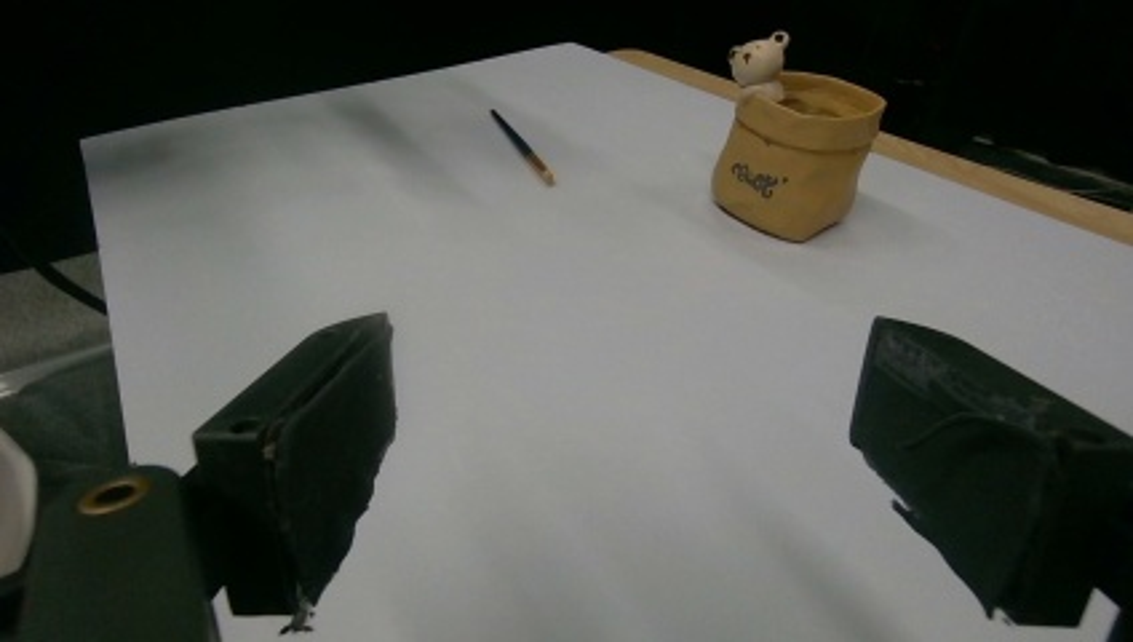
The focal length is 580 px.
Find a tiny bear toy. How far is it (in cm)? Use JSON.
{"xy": [757, 57], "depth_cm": 31.5}
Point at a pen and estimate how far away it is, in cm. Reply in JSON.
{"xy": [533, 159], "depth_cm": 43.2}
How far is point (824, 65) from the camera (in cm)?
155.7
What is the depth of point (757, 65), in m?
0.32
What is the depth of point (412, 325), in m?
0.29
